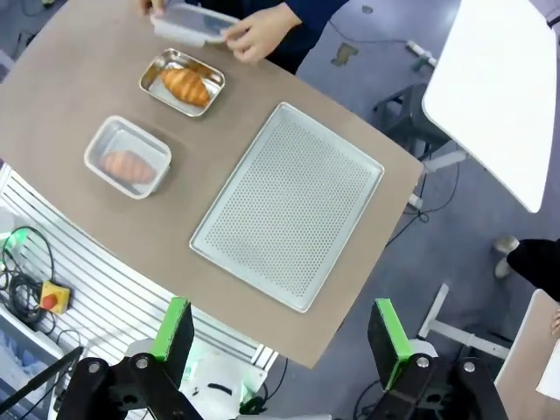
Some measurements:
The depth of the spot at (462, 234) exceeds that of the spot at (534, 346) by 0.85 m.
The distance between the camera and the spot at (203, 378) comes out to 0.66 m.
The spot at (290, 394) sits 1.59 m from the camera.
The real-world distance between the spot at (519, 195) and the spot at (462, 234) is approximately 1.05 m.
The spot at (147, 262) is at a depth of 0.67 m.
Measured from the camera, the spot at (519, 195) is 0.84 m away.
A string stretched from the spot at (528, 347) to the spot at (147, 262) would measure 1.44 m.
